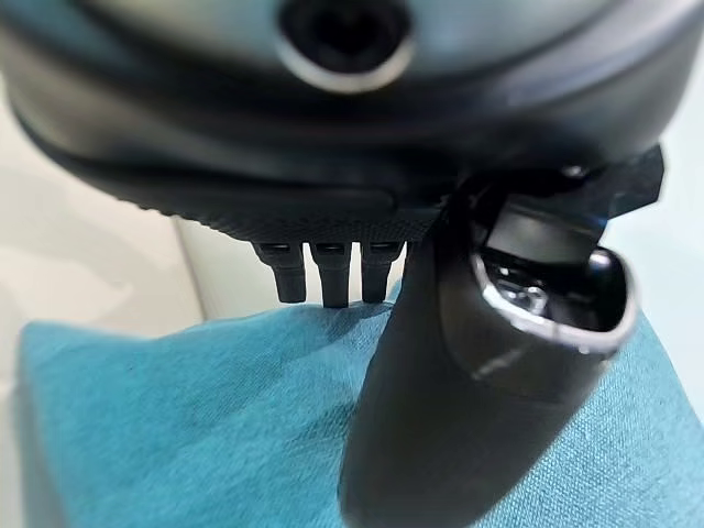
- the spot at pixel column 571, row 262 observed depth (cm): 6.4
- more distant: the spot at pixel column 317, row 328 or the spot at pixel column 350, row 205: spot at pixel column 317, row 328
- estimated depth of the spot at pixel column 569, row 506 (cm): 10.5
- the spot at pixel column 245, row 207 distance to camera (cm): 6.7
